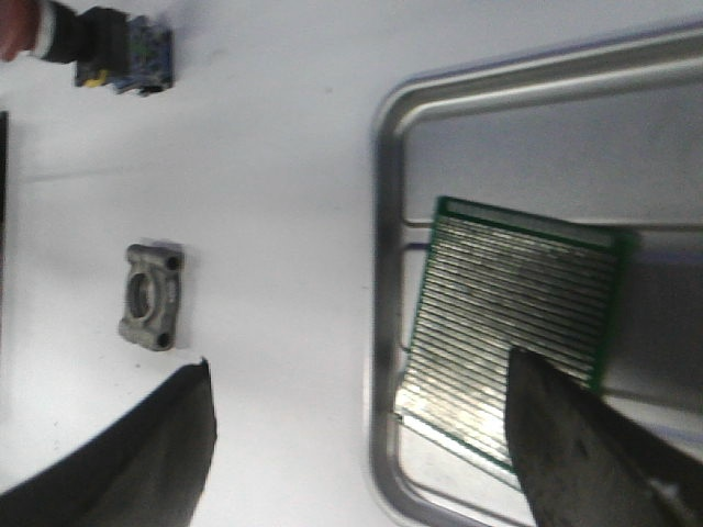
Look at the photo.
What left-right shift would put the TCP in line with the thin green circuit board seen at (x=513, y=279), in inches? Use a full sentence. The left/right gap between the gripper fingers and the thin green circuit board seen at (x=513, y=279) measures 1.8in right.
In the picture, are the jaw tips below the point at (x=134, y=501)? No.
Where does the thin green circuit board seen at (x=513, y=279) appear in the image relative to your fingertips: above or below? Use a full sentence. In the image, the thin green circuit board seen at (x=513, y=279) is above the fingertips.
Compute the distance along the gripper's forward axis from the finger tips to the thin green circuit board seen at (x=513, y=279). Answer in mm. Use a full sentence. The forward offset of the thin green circuit board seen at (x=513, y=279) from the gripper's fingertips along the gripper's axis is 54mm.
